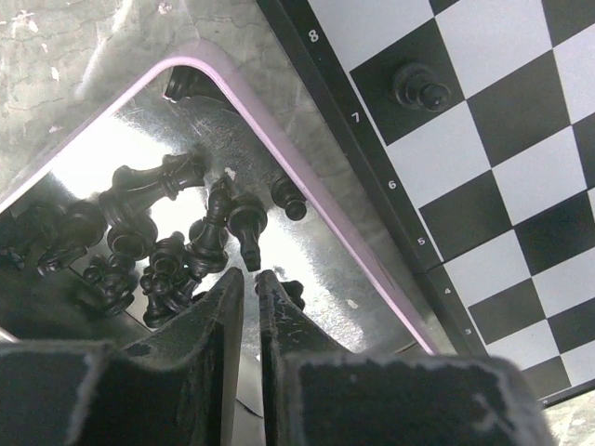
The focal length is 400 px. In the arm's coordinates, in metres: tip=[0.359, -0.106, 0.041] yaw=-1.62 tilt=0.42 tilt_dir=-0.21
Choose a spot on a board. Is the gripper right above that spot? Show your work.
Board: at (510, 180)
Spot straight below the gripper: (249, 243)
Gap right in the picture ≈ 0.105 m
Gap up in the picture ≈ 0.027 m
Picture right, in the arm's axes = (cos(yaw), sin(yaw)) = (cos(-1.62), sin(-1.62)) = (-0.049, -0.999)
Picture up, in the arm's axes = (-sin(yaw), cos(yaw)) = (0.999, -0.049)
Move = gap right × picture right + gap up × picture up = 0.105 × (-0.049, -0.999) + 0.027 × (0.999, -0.049) = (0.022, -0.106) m
New position = tip + move = (0.359, -0.106) + (0.022, -0.106) = (0.381, -0.212) m
Length of the move = √(0.022² + (-0.106)²) = 0.108 m
Lined up (within 0.02 m)? 0.108 ≥ 0.02, so no
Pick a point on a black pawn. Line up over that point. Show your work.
Black pawn: at (247, 220)
Spot straight below the gripper: (249, 243)
Gap right in the picture ≈ -0.002 m
Gap up in the picture ≈ 0.011 m
Picture right, in the arm's axes = (cos(yaw), sin(yaw)) = (cos(-1.62), sin(-1.62)) = (-0.049, -0.999)
Picture up, in the arm's axes = (-sin(yaw), cos(yaw)) = (0.999, -0.049)
Move = gap right × picture right + gap up × picture up = -0.002 × (-0.049, -0.999) + 0.011 × (0.999, -0.049) = (0.011, 0.001) m
New position = tip + move = (0.359, -0.106) + (0.011, 0.001) = (0.370, -0.105) m
Length of the move = √(0.011² + 0.001²) = 0.011 m
Lined up to begin with (within 0.02 m)? 0.011 < 0.02, so yes
